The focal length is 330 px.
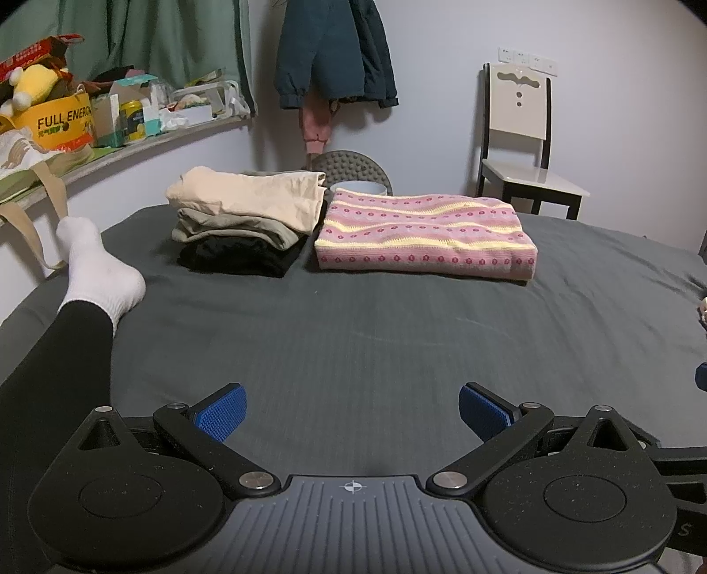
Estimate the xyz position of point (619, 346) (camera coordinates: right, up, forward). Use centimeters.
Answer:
(26.8, -4.2, 24.6)

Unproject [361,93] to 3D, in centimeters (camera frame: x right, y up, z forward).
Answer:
(3.3, 85.8, 113.4)

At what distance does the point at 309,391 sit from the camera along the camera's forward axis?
23.3 centimetres

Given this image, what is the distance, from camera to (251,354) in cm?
26.2

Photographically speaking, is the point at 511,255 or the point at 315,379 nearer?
the point at 315,379

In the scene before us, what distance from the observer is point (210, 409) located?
9.9cm

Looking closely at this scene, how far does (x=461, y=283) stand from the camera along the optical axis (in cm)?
34.4

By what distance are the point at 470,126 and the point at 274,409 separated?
1672 mm

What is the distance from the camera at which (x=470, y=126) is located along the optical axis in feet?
4.627

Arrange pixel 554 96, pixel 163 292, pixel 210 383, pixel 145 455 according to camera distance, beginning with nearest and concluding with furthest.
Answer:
pixel 145 455, pixel 210 383, pixel 163 292, pixel 554 96

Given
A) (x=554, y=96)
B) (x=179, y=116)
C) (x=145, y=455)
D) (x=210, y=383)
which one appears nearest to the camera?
(x=145, y=455)

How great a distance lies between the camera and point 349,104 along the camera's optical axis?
4.671ft

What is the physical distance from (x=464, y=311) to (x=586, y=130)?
1.802 metres

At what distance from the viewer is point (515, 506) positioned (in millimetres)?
48

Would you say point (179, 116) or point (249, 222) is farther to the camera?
point (179, 116)

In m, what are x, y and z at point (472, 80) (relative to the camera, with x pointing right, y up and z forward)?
(0.592, 1.115, 1.265)

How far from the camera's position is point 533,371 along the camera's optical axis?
0.235m

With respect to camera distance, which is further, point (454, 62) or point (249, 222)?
point (454, 62)

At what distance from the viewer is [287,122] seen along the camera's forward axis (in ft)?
4.502

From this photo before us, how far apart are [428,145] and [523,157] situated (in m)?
0.514

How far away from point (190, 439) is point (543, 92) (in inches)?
73.46

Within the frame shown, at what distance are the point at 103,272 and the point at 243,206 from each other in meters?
0.189

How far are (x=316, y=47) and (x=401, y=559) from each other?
1.298 meters
